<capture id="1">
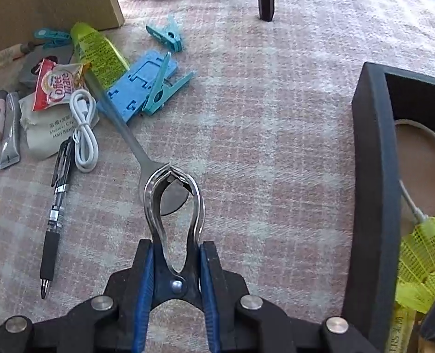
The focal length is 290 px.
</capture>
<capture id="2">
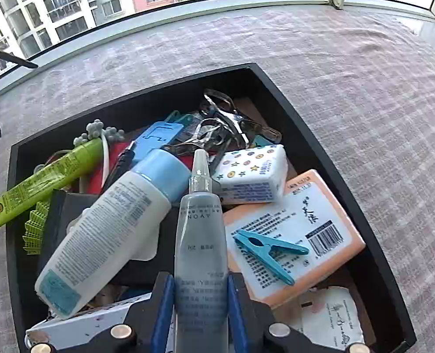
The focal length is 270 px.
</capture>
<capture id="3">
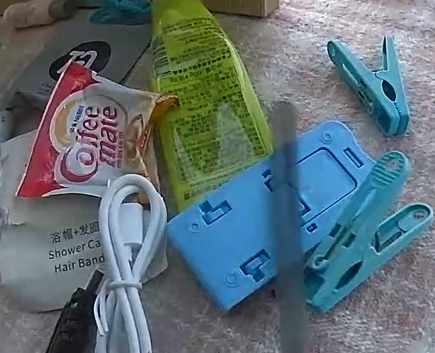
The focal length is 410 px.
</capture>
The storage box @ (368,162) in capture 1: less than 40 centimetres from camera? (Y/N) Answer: Y
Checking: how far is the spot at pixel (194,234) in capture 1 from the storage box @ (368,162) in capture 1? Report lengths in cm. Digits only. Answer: 12.3
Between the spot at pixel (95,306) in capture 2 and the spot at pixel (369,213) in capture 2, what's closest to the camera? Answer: spot at pixel (95,306) in capture 2
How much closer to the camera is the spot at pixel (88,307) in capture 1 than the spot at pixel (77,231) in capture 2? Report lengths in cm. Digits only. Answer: 9.4
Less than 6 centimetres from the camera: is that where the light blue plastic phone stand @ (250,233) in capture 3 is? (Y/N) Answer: N
